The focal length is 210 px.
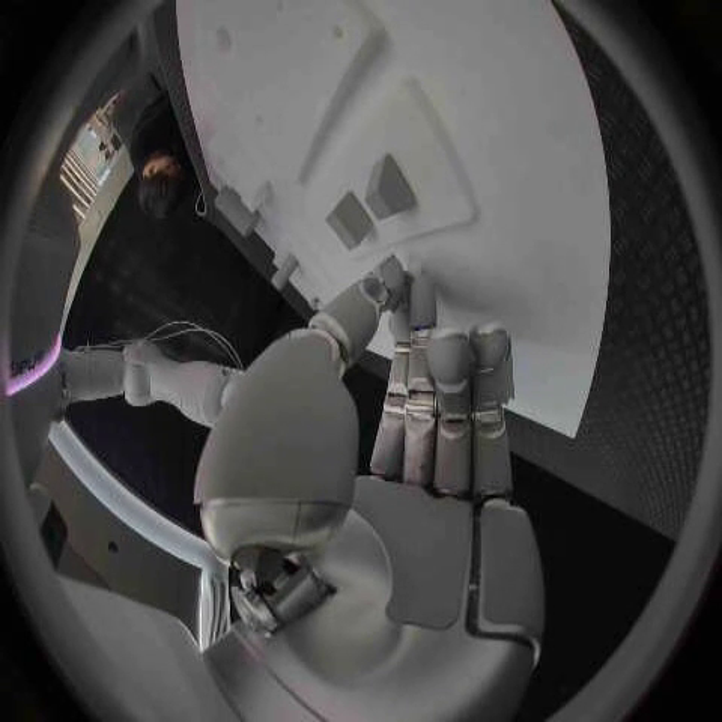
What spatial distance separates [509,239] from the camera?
6.7cm

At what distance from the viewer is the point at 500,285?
88mm

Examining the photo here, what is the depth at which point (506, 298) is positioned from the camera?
90 mm

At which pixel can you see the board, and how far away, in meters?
(510,197), 0.055 meters

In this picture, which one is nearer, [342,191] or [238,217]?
[342,191]

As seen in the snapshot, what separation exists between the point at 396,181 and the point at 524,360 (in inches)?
4.51

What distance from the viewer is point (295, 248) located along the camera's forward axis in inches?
8.51

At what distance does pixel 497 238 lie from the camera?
0.07 metres

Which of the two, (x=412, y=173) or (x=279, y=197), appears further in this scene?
(x=279, y=197)

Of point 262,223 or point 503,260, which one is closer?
point 503,260

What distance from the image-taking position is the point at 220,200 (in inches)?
7.45

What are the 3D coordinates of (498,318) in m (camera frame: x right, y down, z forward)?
(0.077, -0.020, 0.104)

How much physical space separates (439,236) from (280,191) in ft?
0.47

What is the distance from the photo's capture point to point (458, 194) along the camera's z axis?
0.207ft

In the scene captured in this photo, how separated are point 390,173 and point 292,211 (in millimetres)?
135

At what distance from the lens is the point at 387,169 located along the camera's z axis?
0.07 m

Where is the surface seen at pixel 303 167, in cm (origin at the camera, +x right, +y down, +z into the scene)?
(-3.9, -10.0, 10.7)

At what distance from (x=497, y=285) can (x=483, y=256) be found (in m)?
0.01
